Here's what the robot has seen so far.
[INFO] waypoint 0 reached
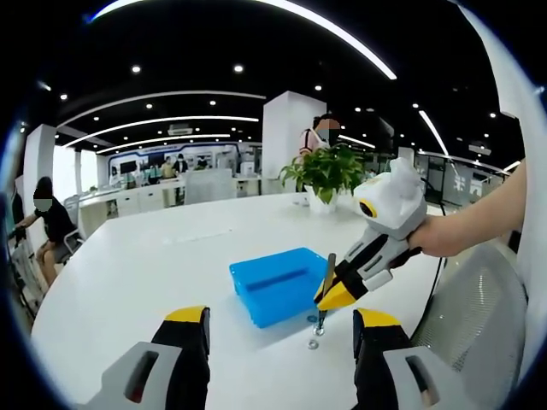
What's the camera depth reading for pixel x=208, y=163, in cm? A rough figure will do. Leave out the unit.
453
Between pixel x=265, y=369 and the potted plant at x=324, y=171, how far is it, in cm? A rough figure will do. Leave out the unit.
69
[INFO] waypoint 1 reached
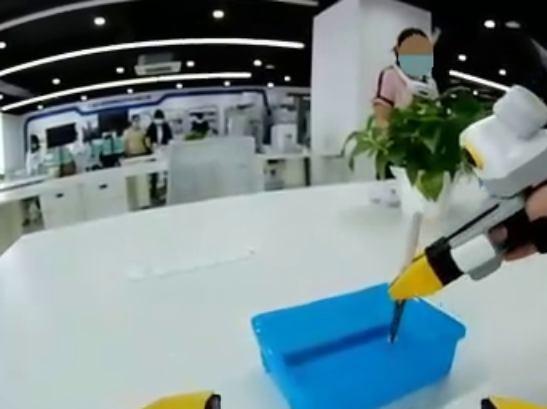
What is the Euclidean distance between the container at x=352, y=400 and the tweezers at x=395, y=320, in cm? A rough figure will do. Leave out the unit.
9
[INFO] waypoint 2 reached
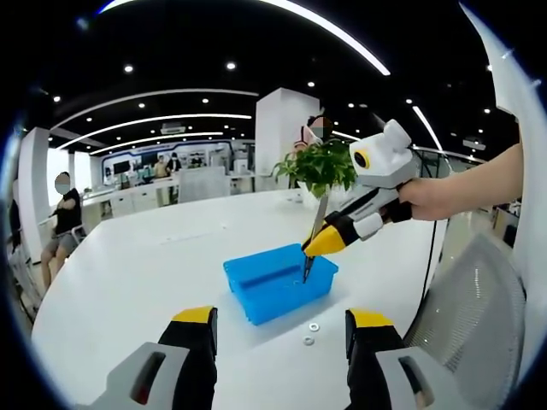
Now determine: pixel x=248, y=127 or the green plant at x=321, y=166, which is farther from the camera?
pixel x=248, y=127
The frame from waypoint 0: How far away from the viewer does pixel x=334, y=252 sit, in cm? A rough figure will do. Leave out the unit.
47
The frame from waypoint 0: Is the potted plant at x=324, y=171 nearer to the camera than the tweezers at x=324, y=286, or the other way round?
tweezers
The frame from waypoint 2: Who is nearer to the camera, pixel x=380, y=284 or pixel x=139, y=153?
pixel x=380, y=284
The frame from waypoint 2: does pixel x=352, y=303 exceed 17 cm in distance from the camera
Yes.
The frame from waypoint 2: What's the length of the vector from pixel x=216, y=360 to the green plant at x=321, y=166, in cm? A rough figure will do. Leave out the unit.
70
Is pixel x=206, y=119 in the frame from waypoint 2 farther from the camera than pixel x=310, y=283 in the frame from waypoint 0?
Yes.
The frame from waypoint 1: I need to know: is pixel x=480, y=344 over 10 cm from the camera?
Yes.
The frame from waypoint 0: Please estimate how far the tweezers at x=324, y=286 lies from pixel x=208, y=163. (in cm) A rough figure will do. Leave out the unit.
510
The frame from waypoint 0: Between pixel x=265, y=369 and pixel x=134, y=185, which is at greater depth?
pixel x=134, y=185
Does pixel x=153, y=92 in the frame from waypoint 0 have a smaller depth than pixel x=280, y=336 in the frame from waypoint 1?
No.
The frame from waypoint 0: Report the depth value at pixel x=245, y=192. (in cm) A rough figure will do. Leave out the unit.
375
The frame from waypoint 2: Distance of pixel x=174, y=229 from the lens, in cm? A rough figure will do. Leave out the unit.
59
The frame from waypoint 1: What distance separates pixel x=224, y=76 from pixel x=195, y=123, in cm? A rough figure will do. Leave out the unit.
85
